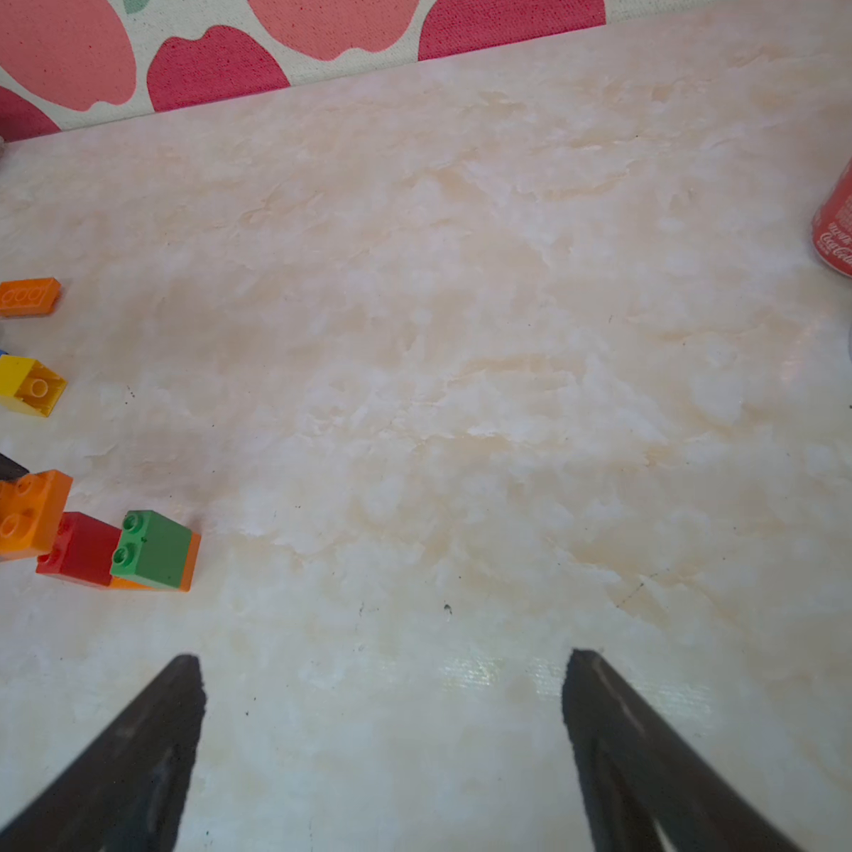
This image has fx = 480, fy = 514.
The red brick at x=77, y=550, left or right of the fingertips, and how much? (in metres)
=> 0.159 m left
Teleop check — nudging the hand 0.3 m forward, would it still be short of the red brick at x=77, y=550? (yes/no)
=> no
What is the current distance between the fingertips and the joined block at x=123, y=550? (in metres)
=> 0.206 m
Is the orange brick at x=4, y=512 positioned to the left or right of the gripper in this frame?
=> left
